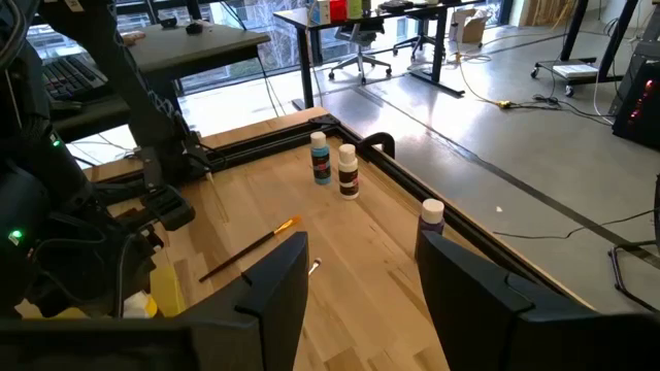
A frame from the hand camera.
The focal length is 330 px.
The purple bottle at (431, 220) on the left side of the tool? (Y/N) N
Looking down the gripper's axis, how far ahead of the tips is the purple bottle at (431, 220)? 289 mm
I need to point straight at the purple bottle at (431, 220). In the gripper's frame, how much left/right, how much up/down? right: 110 mm, down: 137 mm
